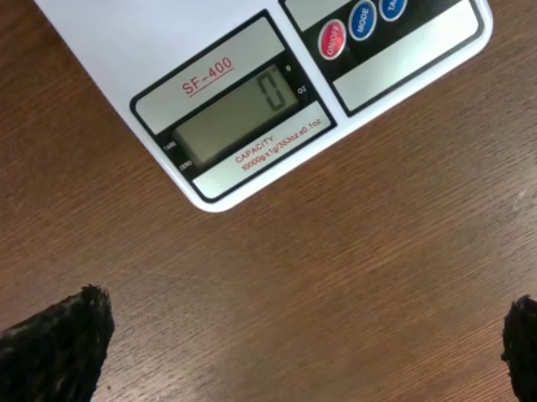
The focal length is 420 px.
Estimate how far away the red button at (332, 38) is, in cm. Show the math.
Physical span ≈ 1.5 cm
Endpoints: (332, 20), (332, 59)
Span in the image = 59 - 20 = 39 px
Depth = focal length × physical span / span in the image = 420 × 1.5 / 39 = 16.2 cm
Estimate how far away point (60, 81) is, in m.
0.188
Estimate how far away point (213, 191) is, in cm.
18.7
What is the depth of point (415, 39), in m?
0.175
